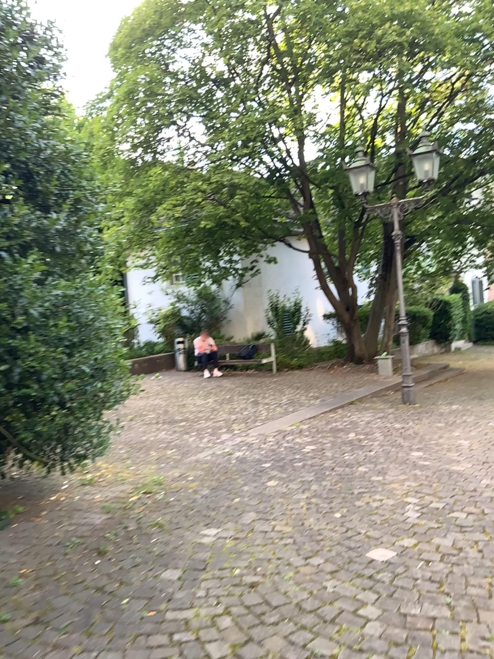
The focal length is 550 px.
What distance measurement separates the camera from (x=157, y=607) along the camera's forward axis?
99.3 inches

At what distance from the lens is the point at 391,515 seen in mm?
3516

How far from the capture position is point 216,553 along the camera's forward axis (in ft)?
10.1

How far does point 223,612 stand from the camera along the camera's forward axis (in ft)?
7.99

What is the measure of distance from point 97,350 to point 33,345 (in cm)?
53

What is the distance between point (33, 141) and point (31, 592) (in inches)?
97.4

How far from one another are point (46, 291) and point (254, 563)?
75.8 inches

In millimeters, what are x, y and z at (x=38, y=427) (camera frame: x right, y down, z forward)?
(-1273, 645, 3387)

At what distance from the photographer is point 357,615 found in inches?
93.0

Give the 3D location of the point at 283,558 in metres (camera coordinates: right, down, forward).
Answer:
(0.20, 1.27, 2.97)

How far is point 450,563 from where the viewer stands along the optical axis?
280cm

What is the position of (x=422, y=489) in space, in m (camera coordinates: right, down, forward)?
(1.28, 1.21, 4.00)

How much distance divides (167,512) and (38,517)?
0.88 meters

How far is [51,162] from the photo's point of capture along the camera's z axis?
337 centimetres

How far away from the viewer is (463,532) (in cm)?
317

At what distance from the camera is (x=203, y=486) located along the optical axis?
4430 millimetres
